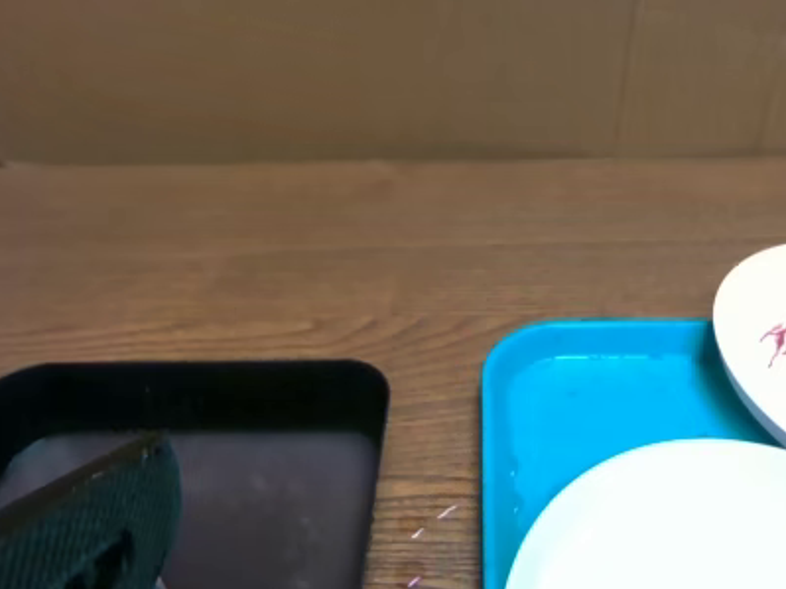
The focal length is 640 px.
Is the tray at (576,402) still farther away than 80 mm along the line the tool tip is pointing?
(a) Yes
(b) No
a
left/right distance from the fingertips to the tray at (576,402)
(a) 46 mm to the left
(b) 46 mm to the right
b
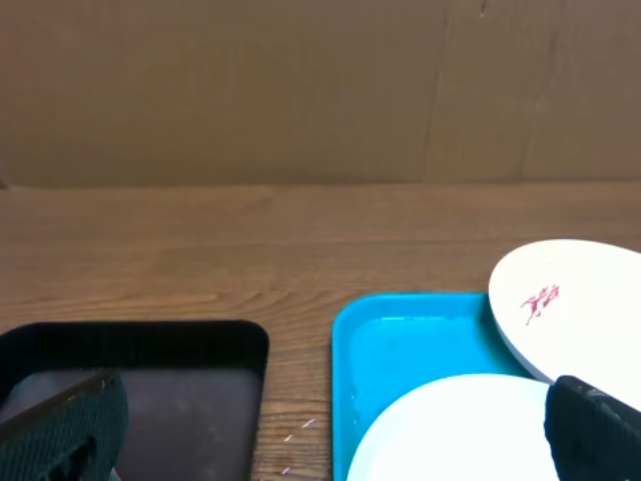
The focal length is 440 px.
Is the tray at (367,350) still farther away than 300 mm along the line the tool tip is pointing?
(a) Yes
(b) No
b
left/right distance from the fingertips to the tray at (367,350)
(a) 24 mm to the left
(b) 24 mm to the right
b
